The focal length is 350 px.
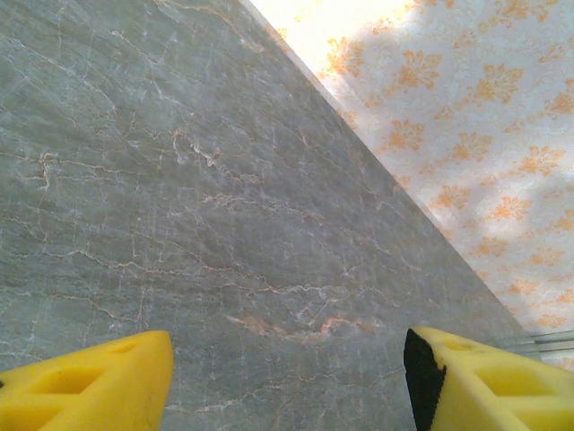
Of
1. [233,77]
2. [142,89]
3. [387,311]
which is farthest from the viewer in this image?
[387,311]

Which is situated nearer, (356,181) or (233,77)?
(233,77)

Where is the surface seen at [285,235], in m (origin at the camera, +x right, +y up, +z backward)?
(0.003, -0.016, -0.297)

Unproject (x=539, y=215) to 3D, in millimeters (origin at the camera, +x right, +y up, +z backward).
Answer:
(408, 1, -555)

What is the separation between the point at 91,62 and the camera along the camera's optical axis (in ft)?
0.735

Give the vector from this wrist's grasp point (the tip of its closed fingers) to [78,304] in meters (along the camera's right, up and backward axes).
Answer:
(-0.101, -0.009, -0.077)

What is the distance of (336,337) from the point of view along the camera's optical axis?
0.297m

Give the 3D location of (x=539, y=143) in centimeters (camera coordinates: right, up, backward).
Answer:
(34.5, 9.8, -47.0)

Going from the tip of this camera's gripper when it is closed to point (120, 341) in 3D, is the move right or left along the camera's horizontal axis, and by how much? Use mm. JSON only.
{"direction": "left", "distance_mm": 40}

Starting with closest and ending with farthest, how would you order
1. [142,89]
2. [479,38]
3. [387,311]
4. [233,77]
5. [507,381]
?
[507,381] → [142,89] → [233,77] → [387,311] → [479,38]

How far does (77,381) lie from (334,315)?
9.97 inches

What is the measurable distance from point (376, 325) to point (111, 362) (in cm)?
30.9

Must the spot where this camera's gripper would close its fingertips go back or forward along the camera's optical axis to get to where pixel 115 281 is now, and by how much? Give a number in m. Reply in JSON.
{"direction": "forward", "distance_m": 0.094}

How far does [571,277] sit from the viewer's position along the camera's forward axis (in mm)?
638

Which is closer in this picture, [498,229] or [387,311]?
[387,311]

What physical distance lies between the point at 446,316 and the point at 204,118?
0.397m

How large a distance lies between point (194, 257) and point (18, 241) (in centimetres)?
9.3

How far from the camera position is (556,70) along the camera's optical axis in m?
0.403

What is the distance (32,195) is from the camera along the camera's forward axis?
17.4 centimetres

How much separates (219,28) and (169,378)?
33.3cm

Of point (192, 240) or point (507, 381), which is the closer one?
point (507, 381)

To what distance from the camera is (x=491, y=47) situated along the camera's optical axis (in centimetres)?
40.0

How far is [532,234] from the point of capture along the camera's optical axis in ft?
1.921

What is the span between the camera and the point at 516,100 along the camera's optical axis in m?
0.436

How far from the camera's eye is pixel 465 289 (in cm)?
55.3

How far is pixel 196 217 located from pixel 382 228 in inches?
10.27

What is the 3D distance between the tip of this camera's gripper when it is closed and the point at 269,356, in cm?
16.0
